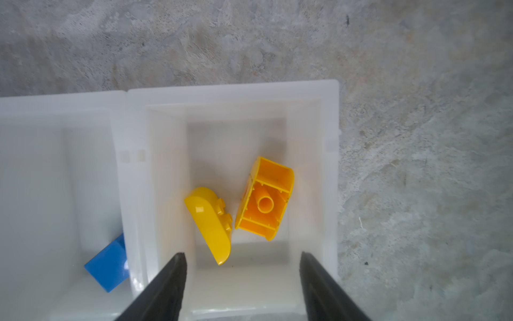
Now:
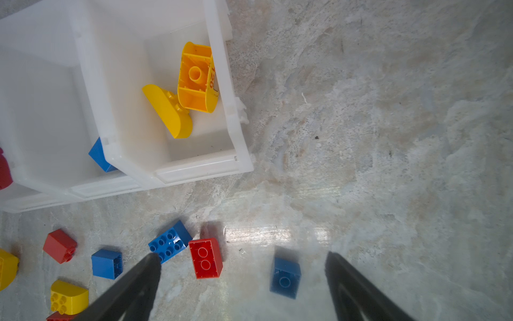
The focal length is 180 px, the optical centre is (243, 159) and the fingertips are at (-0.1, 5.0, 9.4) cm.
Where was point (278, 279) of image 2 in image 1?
out of view
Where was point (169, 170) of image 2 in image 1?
[211, 310]
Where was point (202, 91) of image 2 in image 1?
[272, 227]
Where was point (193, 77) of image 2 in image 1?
[262, 209]
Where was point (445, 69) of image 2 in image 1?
[487, 220]
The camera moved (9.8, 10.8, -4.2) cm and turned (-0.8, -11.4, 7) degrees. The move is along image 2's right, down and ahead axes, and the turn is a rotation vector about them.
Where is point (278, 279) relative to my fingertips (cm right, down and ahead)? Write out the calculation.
Match in image 1: out of view, so can't triangulate
Estimated depth ≈ 21.7 cm
Right of the camera ≈ 4.3 cm
Down from the camera ≈ 13.5 cm
Offset = (right, down, depth) - fingertips = (4.3, 13.5, 21.7) - (-0.1, 5.0, 9.4) = (4.4, 8.5, 12.3) cm
Between the fingers? no
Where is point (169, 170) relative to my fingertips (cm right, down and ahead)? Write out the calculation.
Match in image 1: (211, 310)
Lens distortion: small
With the camera's turn undone = (211, 310) rotated by (0.8, 11.4, -7) degrees = (265, 306)
Disparity in y = 306 - 170 = 136 px
Pixels from centre = 306 - 159 = 147 px
Depth = (focal length * move down - pixels from centre * move ahead) / disparity = (180 * 10.8 - 147 * (-4.2)) / 136 = (1944 - (-617.4)) / 136 = 2561.4 / 136 = 18.8 cm
Right of the camera ≈ -7.7 cm
Down from the camera ≈ 1.0 cm
Offset = (right, down, depth) - fingertips = (-7.7, 1.0, 18.8) - (-0.1, 5.0, 9.4) = (-7.6, -4.0, 9.4) cm
Between the fingers? no
